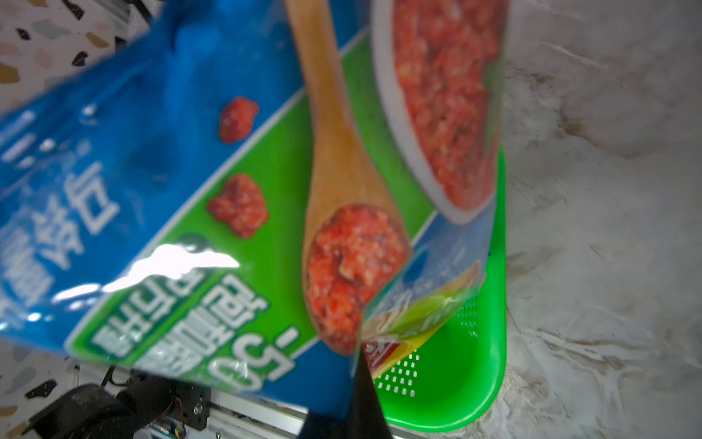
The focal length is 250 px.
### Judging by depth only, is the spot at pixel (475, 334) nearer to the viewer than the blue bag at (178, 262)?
No

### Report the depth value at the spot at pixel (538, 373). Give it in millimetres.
Its depth is about 248 mm.

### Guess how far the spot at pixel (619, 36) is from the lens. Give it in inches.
Somewhere near 10 in.

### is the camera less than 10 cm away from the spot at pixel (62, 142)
Yes

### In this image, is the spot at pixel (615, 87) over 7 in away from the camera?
Yes

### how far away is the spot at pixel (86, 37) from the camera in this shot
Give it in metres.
It's roughly 0.57 m from the lens.

